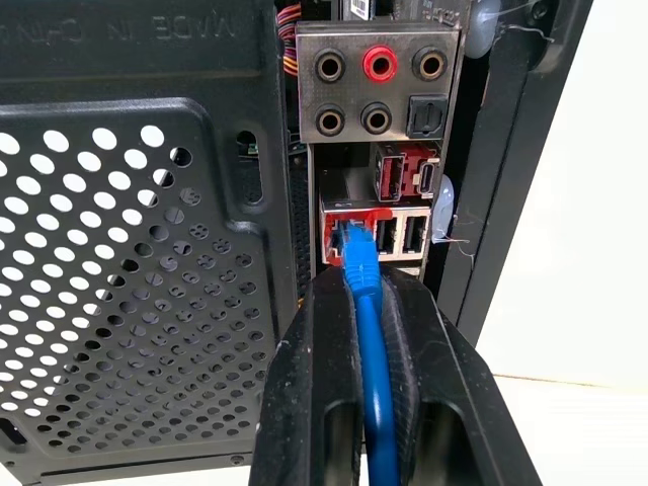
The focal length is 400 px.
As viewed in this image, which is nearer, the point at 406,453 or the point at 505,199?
the point at 406,453

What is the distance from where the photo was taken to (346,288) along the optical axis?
7.9 cm

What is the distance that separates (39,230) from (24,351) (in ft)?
0.17

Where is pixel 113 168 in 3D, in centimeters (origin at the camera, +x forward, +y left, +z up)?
(10.2, 5.3, 1.9)

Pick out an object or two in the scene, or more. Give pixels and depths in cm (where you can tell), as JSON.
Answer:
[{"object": "port", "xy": [344, 228], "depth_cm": 10.9}, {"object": "blue ethernet cable", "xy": [369, 343]}]

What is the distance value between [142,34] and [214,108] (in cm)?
2.1

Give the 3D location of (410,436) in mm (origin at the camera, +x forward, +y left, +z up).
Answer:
(61, -14, -29)

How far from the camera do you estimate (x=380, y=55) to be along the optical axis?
0.09m

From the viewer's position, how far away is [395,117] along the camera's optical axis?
10.0 cm

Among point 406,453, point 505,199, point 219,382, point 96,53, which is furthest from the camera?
point 219,382

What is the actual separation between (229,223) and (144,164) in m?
0.03

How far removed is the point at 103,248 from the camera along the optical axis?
0.380 feet

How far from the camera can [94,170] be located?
0.334ft

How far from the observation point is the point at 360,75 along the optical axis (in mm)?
95

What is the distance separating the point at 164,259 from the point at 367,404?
8.1 cm

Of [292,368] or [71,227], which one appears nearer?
[292,368]

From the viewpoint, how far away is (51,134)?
0.10 m

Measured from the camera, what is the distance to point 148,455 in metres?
0.17
